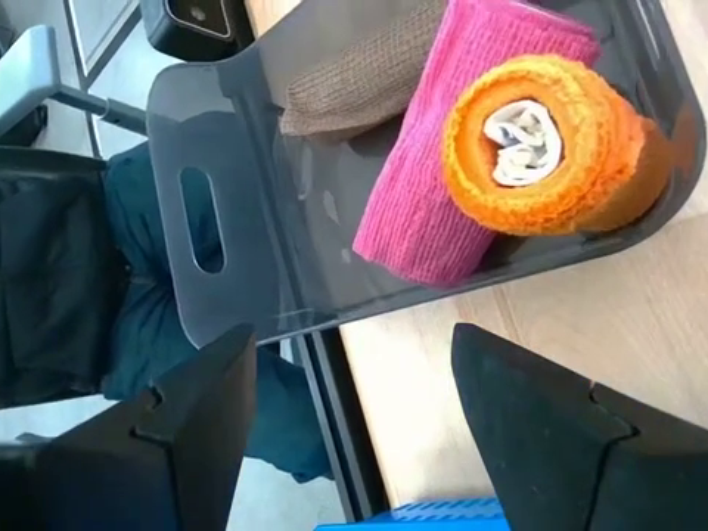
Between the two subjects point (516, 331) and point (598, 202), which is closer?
point (598, 202)

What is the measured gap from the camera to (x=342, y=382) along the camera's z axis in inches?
10.14

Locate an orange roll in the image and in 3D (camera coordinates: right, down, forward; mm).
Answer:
(539,145), at (38, -25, 101)

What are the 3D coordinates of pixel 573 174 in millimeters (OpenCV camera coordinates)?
(41, -17, 94)

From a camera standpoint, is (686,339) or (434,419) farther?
(434,419)

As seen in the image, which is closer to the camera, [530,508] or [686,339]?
[530,508]

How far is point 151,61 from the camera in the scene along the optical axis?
1.877 meters

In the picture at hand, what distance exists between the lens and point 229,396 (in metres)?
0.080

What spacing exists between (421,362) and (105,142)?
7.396 feet

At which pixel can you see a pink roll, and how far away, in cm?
[427,185], 16.4 cm

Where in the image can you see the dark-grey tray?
(437,288)

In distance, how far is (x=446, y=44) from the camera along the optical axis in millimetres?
150

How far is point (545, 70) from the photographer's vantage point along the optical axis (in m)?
0.094

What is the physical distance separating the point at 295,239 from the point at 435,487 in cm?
14.7

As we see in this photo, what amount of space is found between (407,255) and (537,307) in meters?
0.062

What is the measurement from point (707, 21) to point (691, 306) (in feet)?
0.313

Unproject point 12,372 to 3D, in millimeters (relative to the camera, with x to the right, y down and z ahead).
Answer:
(-469, 147, 619)

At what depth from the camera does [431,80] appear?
157mm

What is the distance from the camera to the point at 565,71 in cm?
9.4

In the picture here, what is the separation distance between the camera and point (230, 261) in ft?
0.776
